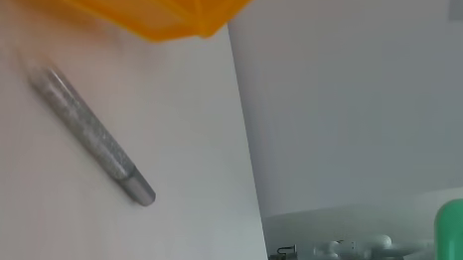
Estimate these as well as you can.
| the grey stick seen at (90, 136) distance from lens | 12.8 in |
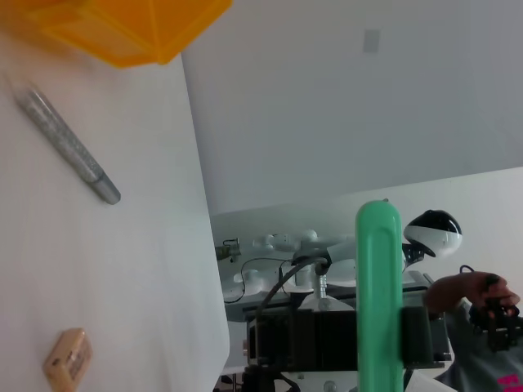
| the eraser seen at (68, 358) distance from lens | 11.0 in |
